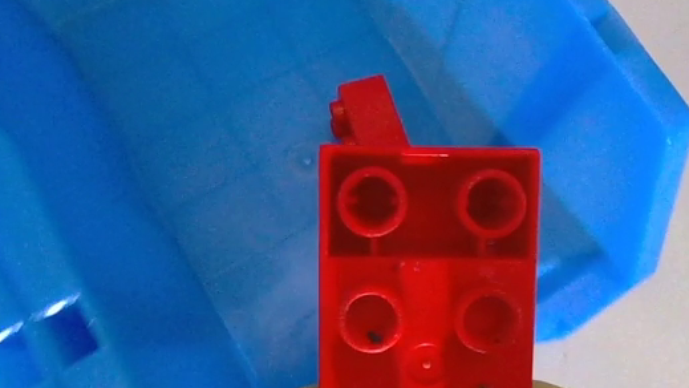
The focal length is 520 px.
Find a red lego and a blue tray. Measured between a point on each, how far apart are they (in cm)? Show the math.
Red lego: at (429, 229), depth ≈ 8.0 cm
Blue tray: at (178, 40), depth ≈ 23.4 cm
Gap in the image plane ≈ 13.6 cm
Depth gap = 23.4 − 8.0 = 15.4 cm
Straight-line distance = √(gap in the image plane² + depth gap²) = √(13.6² + 15.4²) = 20.5 cm
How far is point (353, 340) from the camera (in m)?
0.076
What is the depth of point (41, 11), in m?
0.214
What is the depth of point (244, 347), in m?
0.206
